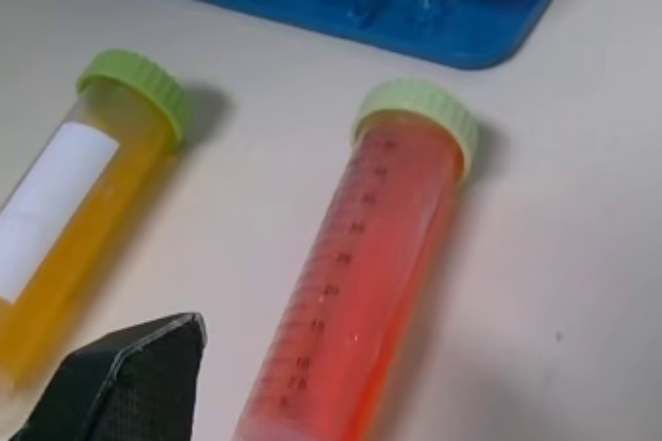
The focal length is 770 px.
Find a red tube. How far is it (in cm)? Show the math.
Location: (346, 302)
Endpoints: (297, 285), (408, 328)
Apparent span = √((408 − 297)² + (328 − 285)²) = 119 px
True span ≈ 2.8 cm
Depth = focal length × true span ÷ apparent span = 770 × 2.8 ÷ 119 = 18.1 cm
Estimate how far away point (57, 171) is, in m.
0.210
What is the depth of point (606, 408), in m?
0.177
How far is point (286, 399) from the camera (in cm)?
17.0
